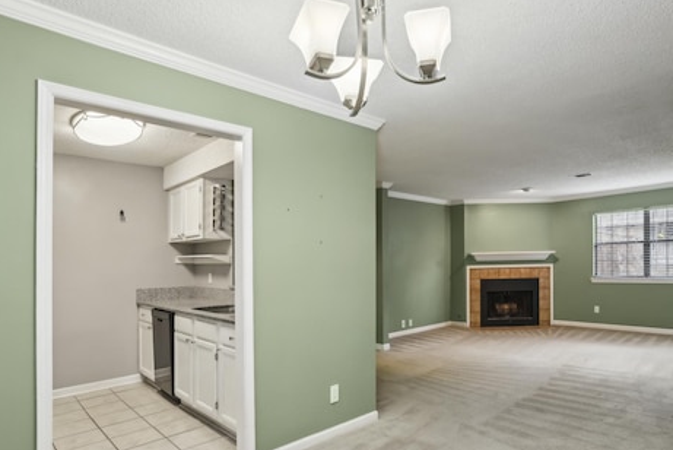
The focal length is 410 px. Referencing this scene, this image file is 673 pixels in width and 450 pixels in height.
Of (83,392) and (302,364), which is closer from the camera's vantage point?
(302,364)

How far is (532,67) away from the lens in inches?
102

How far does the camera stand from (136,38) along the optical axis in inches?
94.0

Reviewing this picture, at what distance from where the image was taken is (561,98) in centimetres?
307

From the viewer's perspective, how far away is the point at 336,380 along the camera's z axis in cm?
313

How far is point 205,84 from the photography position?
106 inches

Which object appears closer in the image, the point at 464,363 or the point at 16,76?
the point at 16,76

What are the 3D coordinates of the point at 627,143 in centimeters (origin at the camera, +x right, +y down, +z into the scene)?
(312, -86, 424)

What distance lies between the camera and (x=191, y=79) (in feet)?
8.67

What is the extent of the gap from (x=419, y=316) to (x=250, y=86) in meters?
5.91

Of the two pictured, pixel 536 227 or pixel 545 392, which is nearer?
pixel 545 392

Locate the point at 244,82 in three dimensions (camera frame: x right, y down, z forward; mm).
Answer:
(-586, -915, 2820)

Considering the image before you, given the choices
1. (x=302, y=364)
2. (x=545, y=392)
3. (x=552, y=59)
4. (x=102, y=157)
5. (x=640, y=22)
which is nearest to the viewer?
(x=640, y=22)

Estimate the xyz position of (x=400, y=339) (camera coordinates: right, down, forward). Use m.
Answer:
(1.14, 2.02, 6.96)

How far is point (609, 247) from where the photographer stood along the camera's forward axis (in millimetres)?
7369

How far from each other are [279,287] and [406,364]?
121 inches

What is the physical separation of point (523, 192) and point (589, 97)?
465 cm

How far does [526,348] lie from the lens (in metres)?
5.98

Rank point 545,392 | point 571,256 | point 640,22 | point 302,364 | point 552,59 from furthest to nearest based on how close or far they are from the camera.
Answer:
point 571,256 > point 545,392 > point 302,364 > point 552,59 > point 640,22

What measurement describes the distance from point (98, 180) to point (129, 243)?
75 centimetres

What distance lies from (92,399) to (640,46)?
5.42 meters

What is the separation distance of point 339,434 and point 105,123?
115 inches

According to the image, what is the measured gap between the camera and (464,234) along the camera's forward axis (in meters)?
8.23
